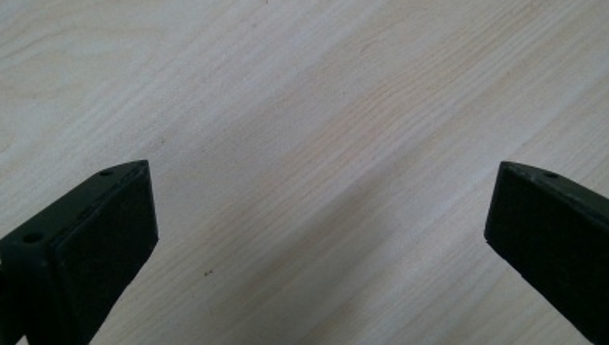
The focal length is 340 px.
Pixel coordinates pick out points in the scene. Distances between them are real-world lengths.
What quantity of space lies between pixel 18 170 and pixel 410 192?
14.7 centimetres

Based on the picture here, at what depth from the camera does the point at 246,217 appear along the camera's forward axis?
0.13 metres

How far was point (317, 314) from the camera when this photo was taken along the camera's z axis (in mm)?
124

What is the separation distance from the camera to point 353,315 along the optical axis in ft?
0.41

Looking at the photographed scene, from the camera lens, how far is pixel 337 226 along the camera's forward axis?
0.13 metres

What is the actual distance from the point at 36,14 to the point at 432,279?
0.603ft

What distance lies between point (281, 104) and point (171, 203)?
5.6cm

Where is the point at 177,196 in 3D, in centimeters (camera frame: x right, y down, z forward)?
(-4.7, 0.9, 12.5)

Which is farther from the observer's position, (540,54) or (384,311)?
(540,54)

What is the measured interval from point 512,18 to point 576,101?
1.78 inches

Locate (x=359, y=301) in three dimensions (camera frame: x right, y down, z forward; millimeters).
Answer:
(20, 48, 126)

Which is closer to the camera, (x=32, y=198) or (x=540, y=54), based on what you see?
(x=32, y=198)

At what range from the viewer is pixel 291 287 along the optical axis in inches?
4.90

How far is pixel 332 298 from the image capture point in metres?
0.13

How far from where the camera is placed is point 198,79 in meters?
0.13

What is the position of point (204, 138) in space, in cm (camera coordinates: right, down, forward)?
(-3.8, -1.3, 12.9)

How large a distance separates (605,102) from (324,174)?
0.418 ft

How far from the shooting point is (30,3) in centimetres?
12.9

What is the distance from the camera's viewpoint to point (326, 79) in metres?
0.14

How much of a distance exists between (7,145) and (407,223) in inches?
5.99
